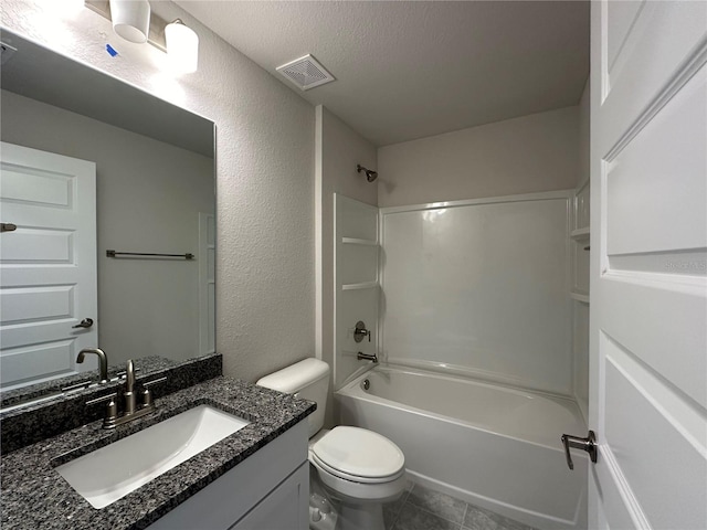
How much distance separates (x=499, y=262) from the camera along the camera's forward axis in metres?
2.24

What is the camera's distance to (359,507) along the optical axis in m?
1.41

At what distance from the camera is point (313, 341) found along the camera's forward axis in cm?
199

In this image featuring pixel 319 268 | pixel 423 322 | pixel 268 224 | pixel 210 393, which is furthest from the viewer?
pixel 423 322

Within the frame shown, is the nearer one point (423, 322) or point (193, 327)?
point (193, 327)

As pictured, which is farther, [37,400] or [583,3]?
[583,3]

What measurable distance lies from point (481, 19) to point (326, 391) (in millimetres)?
2055

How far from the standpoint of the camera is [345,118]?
2174 mm

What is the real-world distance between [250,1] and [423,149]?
1.69m

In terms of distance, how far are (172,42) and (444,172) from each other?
1983mm

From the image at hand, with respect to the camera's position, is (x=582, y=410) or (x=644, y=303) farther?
(x=582, y=410)

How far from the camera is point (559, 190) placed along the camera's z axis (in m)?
2.04

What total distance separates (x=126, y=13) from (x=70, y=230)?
73 cm

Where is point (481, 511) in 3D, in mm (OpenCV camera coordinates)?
(710, 1374, 1632)

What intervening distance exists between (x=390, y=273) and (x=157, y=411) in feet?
6.48

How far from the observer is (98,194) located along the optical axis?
1.03 meters

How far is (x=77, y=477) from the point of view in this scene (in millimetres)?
812

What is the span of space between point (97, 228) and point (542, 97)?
2488 mm

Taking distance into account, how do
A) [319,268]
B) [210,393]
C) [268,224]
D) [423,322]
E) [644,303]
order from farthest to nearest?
[423,322] > [319,268] > [268,224] > [210,393] > [644,303]

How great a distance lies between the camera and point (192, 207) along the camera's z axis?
4.28ft

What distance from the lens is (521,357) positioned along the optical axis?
2.16 m

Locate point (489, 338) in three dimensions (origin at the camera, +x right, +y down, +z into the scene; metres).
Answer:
(1.05, 0.57, 2.26)

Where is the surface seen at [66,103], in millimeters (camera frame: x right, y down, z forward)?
(-928, -524, 950)
